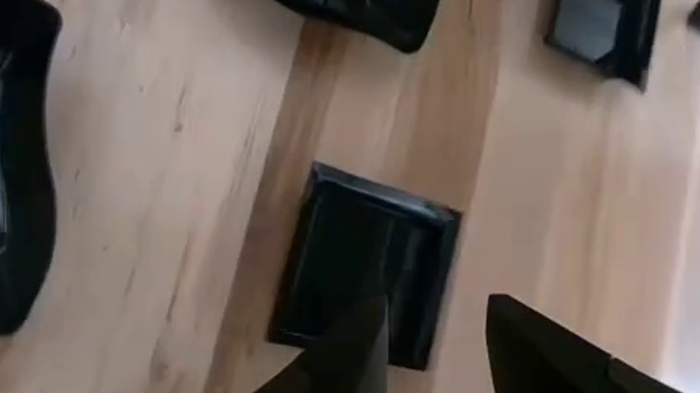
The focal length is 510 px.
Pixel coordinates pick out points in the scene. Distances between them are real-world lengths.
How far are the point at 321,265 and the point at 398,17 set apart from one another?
9.4 cm

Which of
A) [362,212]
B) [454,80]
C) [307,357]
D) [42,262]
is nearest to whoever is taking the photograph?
[307,357]

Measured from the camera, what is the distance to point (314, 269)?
18.6cm

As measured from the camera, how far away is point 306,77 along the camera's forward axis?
0.19 m

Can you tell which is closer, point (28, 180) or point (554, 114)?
point (28, 180)

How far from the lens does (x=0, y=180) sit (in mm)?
146

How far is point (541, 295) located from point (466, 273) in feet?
0.14

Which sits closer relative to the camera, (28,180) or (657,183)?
(28,180)

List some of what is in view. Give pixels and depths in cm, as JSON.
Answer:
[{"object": "small square plate", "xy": [362, 264], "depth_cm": 19.2}]

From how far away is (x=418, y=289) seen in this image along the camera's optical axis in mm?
197

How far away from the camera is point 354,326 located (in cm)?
8.6

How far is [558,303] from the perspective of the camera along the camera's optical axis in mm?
225

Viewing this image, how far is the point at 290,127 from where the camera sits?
0.19 metres

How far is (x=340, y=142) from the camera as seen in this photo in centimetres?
19.6

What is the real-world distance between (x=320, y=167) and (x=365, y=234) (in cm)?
3.0

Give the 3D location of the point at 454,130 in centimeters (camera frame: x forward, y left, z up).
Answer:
(21.4, -4.5, 2.8)

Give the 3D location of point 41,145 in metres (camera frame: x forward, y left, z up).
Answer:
(0.144, 0.083, 0.013)

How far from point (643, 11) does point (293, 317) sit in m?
0.22
